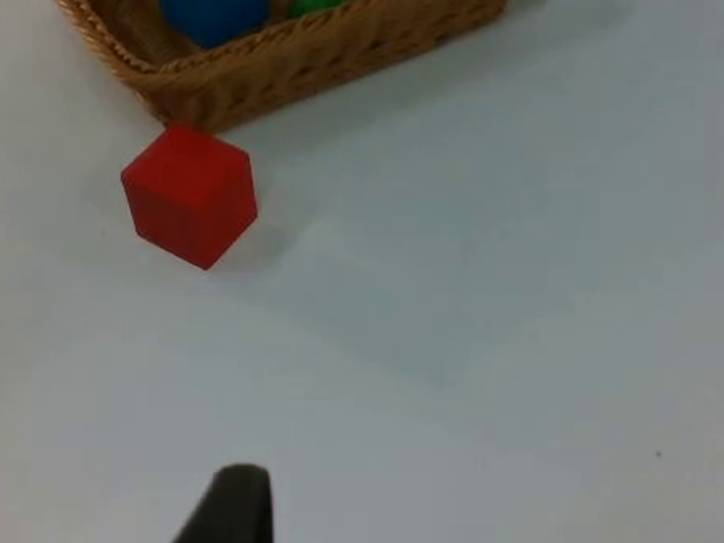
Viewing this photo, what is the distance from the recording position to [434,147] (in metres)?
0.58

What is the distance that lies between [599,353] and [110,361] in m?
0.24

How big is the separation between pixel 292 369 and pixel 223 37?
24.7 centimetres

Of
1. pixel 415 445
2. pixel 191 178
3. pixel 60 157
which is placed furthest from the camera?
pixel 60 157

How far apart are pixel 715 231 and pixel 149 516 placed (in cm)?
32.4

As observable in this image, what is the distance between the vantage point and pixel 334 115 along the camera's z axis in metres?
0.60

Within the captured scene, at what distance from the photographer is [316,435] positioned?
17.83 inches

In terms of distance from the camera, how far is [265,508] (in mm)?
105

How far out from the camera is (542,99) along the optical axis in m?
0.60

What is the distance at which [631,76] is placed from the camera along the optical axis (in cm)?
61.3

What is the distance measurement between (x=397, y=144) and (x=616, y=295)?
0.16 metres

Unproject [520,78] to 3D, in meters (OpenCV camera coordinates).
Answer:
(0.097, -0.120, 0.614)

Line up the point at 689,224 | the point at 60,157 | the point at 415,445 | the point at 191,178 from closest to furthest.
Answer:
1. the point at 415,445
2. the point at 191,178
3. the point at 689,224
4. the point at 60,157

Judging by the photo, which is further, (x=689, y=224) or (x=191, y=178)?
(x=689, y=224)

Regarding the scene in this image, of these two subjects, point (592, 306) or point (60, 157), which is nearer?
point (592, 306)

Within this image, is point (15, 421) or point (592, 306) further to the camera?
point (592, 306)

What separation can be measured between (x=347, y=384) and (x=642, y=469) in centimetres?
13.7

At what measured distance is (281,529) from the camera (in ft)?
1.39

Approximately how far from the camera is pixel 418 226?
537 mm

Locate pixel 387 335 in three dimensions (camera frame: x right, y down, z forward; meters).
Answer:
(0.013, 0.032, 0.489)

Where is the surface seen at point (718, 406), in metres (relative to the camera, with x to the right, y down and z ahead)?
(0.162, 0.062, 0.461)

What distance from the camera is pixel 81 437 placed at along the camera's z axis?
454 millimetres

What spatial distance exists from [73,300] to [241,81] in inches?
6.03
